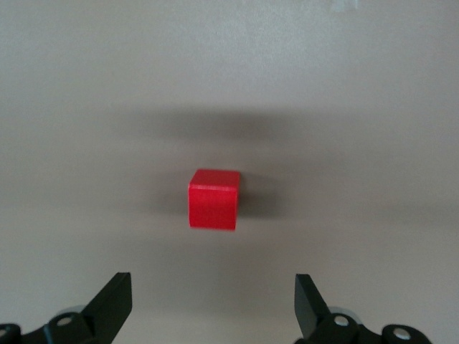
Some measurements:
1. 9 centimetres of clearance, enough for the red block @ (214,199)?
Yes.
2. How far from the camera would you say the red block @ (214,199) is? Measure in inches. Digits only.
10.5
